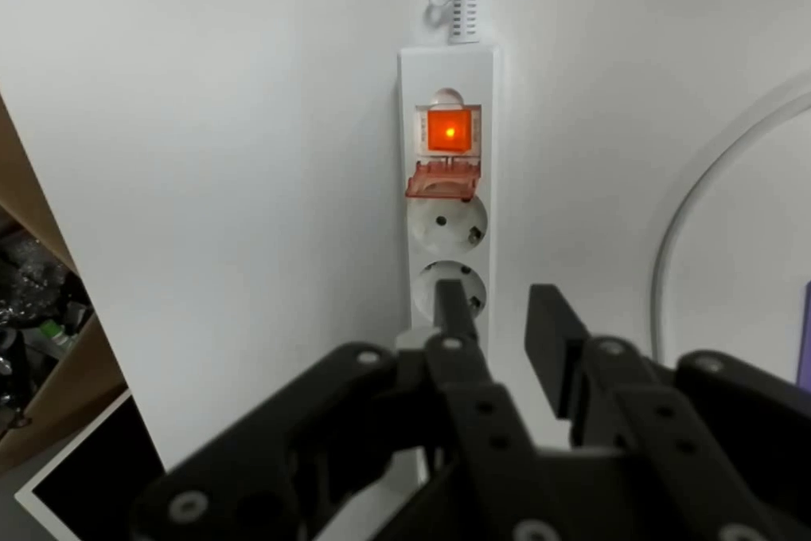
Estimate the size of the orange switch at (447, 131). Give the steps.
Actual span ~ 2.0 cm
Edge pixels: (428, 131), (470, 131)
Apparent span = 470 - 428 = 42 px
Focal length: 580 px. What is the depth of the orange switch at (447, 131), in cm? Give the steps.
Distance = focal length * actual span / apparent span = 580 * 2.0 / 42 = 27.6 cm
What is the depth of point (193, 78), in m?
0.345
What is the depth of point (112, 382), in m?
1.003
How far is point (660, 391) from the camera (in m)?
0.104
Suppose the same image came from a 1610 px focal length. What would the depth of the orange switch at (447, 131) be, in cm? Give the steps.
Distance = focal length * actual span / apparent span = 1610 * 2.0 / 42 = 76.7 cm
